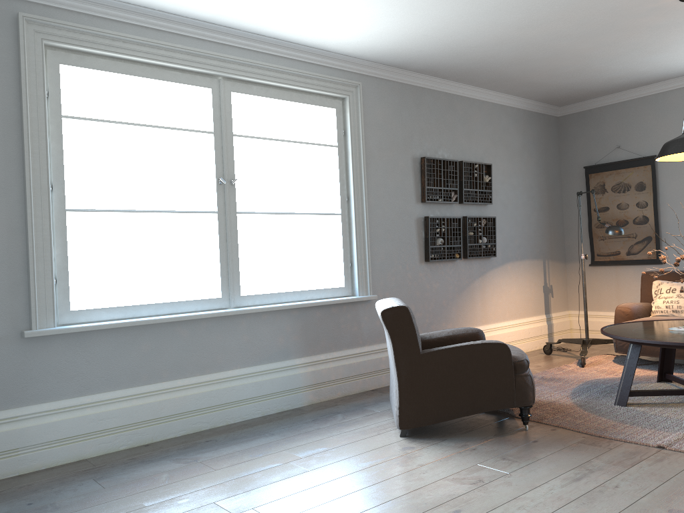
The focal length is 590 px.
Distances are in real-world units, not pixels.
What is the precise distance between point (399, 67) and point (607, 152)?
2.87 metres

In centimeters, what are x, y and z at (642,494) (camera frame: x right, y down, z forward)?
(130, 105, 256)

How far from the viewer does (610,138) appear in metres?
6.54

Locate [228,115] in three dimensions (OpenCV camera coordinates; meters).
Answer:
(-0.81, -0.98, 4.23)

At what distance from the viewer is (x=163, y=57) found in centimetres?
388

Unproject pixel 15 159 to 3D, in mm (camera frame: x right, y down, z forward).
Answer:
(-1828, -518, 3312)

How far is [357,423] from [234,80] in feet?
8.41

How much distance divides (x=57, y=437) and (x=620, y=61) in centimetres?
533

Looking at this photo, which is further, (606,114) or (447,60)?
(606,114)

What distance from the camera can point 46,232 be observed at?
3.39 metres

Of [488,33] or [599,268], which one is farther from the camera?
[599,268]

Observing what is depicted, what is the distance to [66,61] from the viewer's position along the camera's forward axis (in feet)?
11.6

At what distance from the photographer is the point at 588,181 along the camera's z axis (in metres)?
6.71

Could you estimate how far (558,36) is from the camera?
462cm

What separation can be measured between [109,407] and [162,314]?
0.65 m

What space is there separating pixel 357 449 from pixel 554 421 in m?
1.28

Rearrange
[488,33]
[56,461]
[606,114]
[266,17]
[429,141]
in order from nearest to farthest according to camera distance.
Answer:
[56,461], [266,17], [488,33], [429,141], [606,114]

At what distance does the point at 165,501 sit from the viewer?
9.00 feet

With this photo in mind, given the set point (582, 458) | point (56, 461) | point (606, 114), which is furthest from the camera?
point (606, 114)

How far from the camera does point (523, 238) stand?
21.2ft

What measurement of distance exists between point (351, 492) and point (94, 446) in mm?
1664

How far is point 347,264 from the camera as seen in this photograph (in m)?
4.89

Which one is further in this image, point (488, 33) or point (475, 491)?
point (488, 33)
